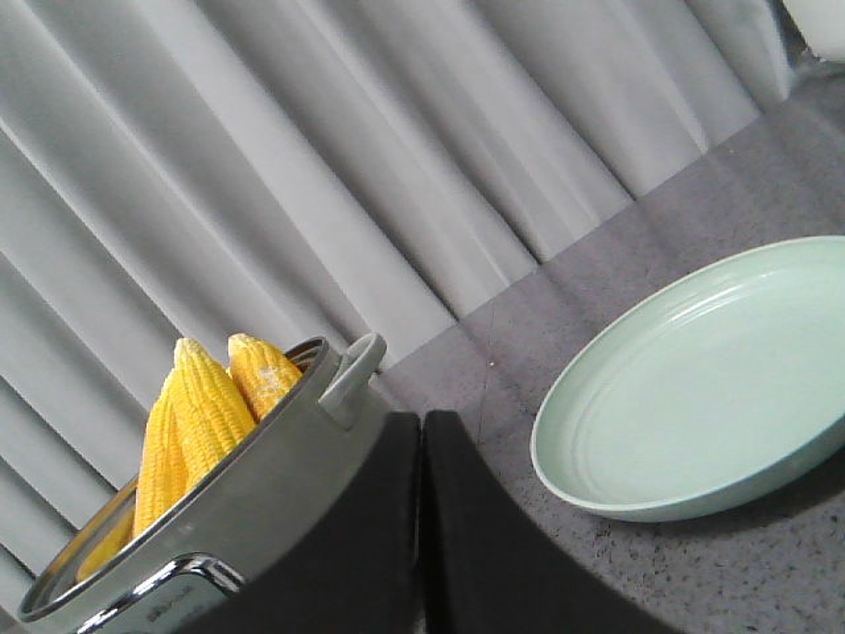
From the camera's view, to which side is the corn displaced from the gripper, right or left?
Left
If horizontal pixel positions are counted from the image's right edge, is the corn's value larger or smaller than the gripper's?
Larger
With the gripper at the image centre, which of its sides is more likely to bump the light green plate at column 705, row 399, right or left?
Right
